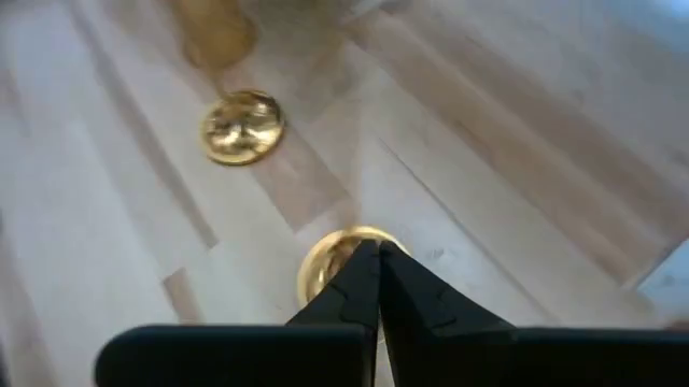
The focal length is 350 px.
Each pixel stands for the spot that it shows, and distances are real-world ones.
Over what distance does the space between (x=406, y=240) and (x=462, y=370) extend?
17.6 cm

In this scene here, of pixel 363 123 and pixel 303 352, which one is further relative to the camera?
pixel 363 123

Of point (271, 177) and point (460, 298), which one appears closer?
point (460, 298)

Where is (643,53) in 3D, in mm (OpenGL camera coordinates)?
(232, 111, -269)

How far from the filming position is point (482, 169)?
0.780 feet

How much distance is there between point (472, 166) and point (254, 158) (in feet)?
0.503

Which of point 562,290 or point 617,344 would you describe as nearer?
point 617,344

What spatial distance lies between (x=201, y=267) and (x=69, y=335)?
0.088 metres

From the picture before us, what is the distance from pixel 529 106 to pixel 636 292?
13.8 centimetres

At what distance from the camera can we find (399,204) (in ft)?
0.760

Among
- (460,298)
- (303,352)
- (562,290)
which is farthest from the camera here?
(562,290)

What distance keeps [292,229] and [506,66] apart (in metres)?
0.209

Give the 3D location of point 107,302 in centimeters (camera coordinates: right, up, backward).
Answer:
(-15.2, -6.8, -22.0)

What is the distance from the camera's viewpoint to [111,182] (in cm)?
25.8

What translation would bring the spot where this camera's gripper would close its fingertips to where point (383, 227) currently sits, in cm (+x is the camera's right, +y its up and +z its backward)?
(1.4, -0.2, -11.7)

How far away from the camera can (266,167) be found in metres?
0.252

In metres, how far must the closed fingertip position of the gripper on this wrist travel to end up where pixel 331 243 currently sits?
0.116

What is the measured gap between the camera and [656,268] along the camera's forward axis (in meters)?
0.203

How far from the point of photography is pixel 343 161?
0.816ft

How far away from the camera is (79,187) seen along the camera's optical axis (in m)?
0.258

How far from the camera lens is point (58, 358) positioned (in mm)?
208

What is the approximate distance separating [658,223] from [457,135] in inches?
5.24

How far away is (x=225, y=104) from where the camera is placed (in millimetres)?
262

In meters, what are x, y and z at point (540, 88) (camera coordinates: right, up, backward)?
(0.148, 0.081, -0.262)

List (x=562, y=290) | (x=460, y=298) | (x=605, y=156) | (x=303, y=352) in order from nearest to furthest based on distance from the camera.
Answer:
(x=303, y=352), (x=460, y=298), (x=562, y=290), (x=605, y=156)

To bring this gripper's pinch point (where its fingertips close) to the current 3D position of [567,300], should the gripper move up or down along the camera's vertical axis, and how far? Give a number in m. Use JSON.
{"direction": "down", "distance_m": 0.042}

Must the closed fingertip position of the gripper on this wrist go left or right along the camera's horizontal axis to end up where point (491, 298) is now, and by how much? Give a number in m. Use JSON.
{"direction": "right", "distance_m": 0.075}
